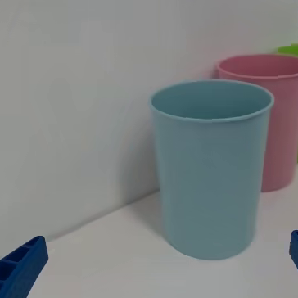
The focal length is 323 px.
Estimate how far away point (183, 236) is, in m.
0.46
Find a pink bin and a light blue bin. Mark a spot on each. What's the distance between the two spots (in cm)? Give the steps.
Pink bin: at (281, 118), depth ≈ 53.3 cm
Light blue bin: at (209, 176), depth ≈ 39.4 cm
Difference across the image ≈ 16.1 cm
Depth difference = 53.3 − 39.4 = 13.9 cm
Total distance = √(difference across the image² + depth difference²) = √(16.1² + 13.9²) = 21.3 cm
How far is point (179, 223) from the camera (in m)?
0.45
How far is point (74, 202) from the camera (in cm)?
53.1
